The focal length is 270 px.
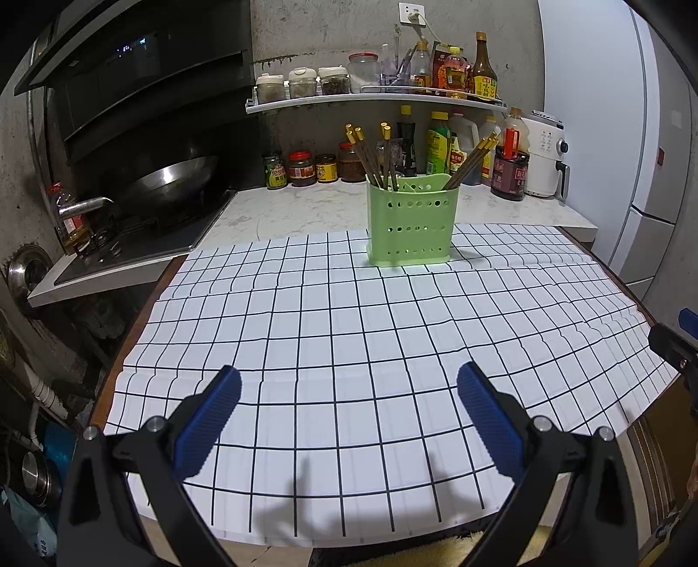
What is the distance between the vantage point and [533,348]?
280 millimetres

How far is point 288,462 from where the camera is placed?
205 millimetres

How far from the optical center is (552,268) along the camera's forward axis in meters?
0.409

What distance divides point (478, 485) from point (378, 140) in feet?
2.999

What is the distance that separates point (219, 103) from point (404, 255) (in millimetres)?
760

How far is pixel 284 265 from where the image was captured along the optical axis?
0.447 meters

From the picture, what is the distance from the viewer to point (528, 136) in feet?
1.972

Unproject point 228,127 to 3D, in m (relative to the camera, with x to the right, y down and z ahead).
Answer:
(-0.386, -0.537, 0.681)

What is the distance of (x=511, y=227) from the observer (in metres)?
0.542

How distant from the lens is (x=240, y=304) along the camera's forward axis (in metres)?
0.374

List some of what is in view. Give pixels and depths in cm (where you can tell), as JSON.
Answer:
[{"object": "marble counter", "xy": [306, 210], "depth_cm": 64.7}, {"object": "green perforated utensil holder", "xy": [409, 220], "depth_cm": 38.3}, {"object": "white appliance", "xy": [545, 153], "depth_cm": 60.8}, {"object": "grid-patterned cloth", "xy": [349, 340], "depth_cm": 31.6}, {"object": "wok", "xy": [175, 179]}]

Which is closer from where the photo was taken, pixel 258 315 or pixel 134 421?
pixel 134 421

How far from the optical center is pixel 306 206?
0.670 m

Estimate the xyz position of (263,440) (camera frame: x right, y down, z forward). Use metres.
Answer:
(-0.082, 0.140, 0.221)

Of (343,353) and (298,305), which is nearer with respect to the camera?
(343,353)

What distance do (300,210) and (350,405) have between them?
20.77 inches

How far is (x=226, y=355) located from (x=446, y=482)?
0.280m

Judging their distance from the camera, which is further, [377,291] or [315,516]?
[377,291]
